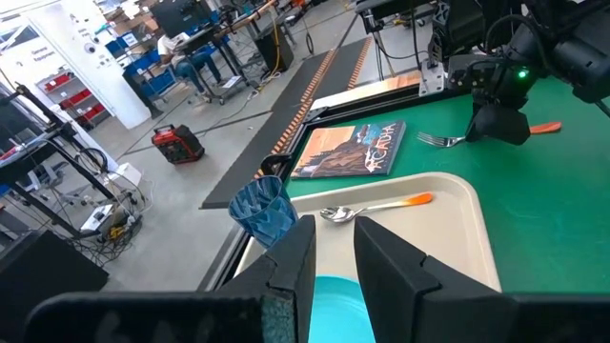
The plate @ (339, 324) lies to the gripper's right.
The fingertips would draw even with the plate @ (339, 324) after a forward move of twenty-one centimetres.
Looking down the gripper's axis, the fingertips are behind the cup by thirty-three centimetres.
